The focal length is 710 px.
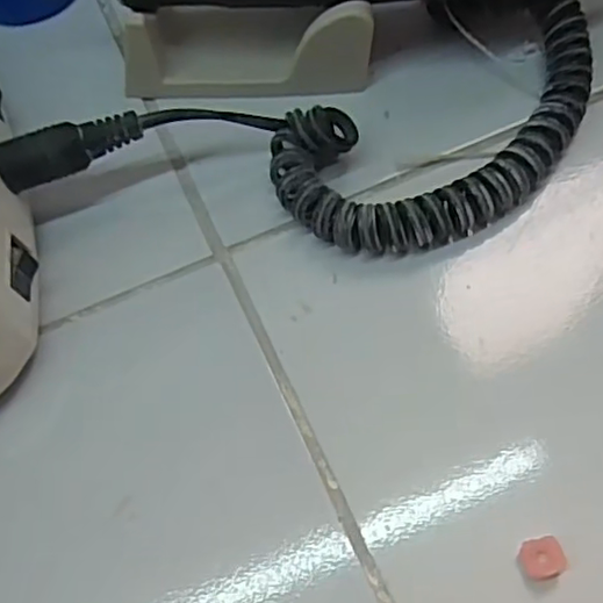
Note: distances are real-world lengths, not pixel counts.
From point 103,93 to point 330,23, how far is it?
0.094m

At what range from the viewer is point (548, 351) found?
1.850 feet

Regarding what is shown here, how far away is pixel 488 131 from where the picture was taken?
0.843ft

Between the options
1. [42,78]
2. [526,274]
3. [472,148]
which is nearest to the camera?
[472,148]

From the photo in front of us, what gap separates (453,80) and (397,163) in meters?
0.043

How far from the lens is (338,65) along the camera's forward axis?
25.7 centimetres

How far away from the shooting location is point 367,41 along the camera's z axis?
0.250 m

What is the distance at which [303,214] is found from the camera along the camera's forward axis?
237mm

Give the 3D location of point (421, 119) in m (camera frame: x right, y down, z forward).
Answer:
(0.044, -0.066, 0.263)

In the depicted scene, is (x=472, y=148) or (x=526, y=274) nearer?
(x=472, y=148)

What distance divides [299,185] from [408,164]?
4.3 cm

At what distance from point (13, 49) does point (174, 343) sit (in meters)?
0.250

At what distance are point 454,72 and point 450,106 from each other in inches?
0.63

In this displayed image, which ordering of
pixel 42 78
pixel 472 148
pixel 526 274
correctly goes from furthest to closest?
pixel 526 274 > pixel 42 78 > pixel 472 148

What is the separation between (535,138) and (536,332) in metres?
0.348

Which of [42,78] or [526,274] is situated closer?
[42,78]

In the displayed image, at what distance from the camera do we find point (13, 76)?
281mm

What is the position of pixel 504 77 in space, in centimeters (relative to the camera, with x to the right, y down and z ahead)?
(7.6, -8.3, 26.8)

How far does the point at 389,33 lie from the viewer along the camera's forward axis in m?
0.280

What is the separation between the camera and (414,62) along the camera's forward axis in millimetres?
275

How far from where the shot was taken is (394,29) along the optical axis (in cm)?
28.1

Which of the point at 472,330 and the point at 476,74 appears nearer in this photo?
the point at 476,74

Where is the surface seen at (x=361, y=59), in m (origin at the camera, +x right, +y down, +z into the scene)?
(0.021, -0.085, 0.256)
